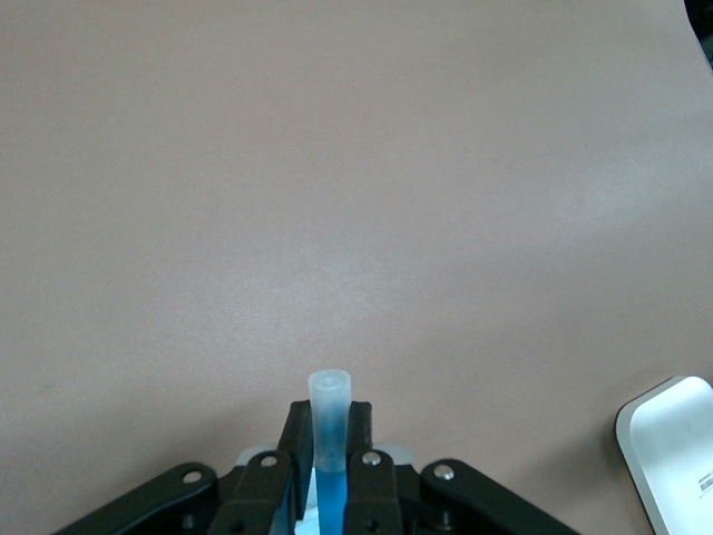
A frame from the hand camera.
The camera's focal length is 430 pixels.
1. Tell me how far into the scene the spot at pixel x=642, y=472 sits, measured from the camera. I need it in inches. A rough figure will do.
Roughly 15 in.
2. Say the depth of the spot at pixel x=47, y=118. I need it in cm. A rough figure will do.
Estimated at 30 cm.
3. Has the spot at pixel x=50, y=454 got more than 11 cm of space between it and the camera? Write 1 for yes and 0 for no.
1
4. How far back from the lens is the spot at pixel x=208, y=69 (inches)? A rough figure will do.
Around 13 in.
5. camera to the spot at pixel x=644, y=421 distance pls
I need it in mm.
It's about 381 mm away.
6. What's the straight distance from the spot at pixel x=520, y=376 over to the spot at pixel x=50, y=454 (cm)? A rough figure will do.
About 35 cm.
